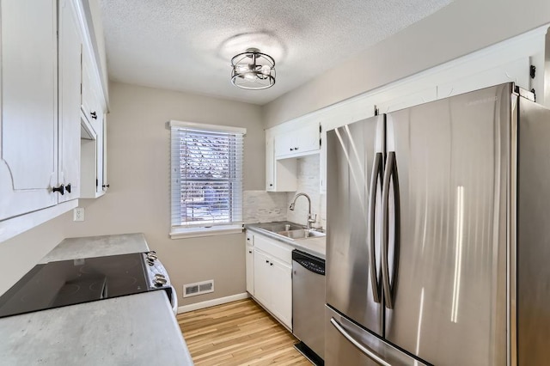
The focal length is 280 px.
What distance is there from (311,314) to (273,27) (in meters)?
2.22

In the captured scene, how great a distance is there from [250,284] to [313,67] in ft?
8.48

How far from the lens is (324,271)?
7.02ft

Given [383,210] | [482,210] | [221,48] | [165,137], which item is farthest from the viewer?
[165,137]

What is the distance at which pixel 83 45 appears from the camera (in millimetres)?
1362

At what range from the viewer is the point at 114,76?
275cm

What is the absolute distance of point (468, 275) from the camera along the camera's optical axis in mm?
1062

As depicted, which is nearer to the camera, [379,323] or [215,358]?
[379,323]

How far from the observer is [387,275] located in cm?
134

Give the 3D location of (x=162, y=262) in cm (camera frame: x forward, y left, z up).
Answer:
(310, 125, -89)

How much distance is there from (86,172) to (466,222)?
2218 millimetres

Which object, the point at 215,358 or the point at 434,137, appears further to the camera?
the point at 215,358

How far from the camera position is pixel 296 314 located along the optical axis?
254 cm

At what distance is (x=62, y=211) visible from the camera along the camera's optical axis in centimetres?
96

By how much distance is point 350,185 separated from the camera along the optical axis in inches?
63.4

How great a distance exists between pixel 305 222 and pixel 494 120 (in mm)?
2597

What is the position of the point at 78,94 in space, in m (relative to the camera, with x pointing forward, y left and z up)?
(1.20, 0.85, 0.38)

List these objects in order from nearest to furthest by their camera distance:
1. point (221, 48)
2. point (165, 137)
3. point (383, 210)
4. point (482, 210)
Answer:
point (482, 210)
point (383, 210)
point (221, 48)
point (165, 137)

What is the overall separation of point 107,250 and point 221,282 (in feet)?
4.93

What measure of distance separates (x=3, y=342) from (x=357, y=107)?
246 centimetres

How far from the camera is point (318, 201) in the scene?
10.6 feet

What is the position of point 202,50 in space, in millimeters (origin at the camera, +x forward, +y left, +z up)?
(2230, 583, 1065)
